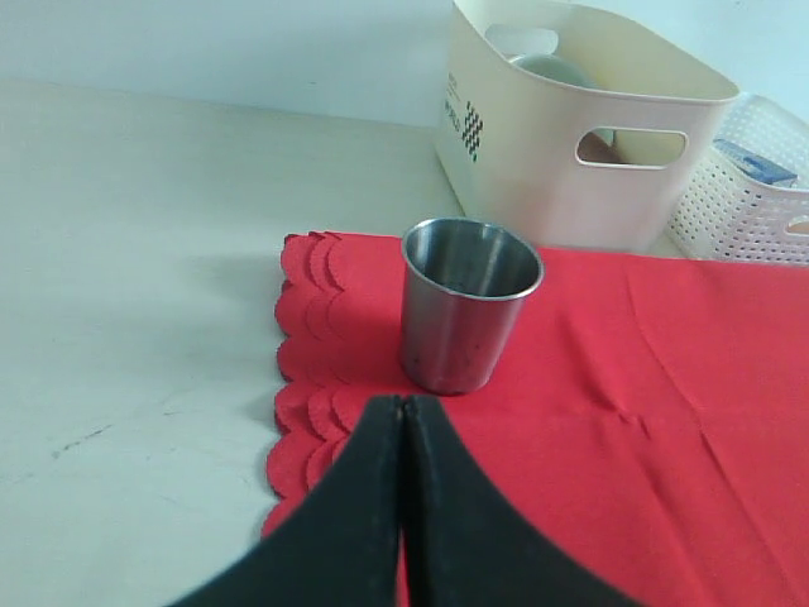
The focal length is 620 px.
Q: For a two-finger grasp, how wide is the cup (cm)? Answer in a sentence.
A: The estimated width of the cup is 6.3 centimetres.
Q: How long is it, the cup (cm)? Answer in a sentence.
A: Along its longest axis, the cup measures 9.6 centimetres.
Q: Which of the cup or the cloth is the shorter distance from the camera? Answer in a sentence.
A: Weighing the cup against the cloth for camera distance, the nearer is the cup.
